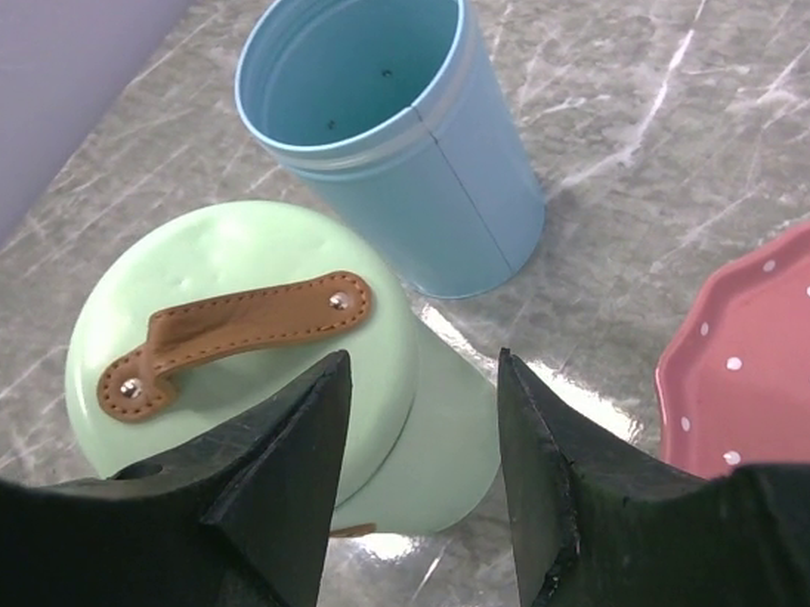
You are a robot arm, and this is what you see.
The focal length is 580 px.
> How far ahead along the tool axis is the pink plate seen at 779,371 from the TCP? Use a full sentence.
Projected onto the approach axis, the distance from the fingertips to the pink plate seen at 779,371 comes to 64 millimetres.
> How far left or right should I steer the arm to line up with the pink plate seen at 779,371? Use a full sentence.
Centering the tool tip on the pink plate seen at 779,371 calls for a sideways translation of 162 millimetres to the right.
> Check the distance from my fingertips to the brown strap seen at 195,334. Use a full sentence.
The gap between the jaw tips and the brown strap seen at 195,334 is about 63 millimetres.
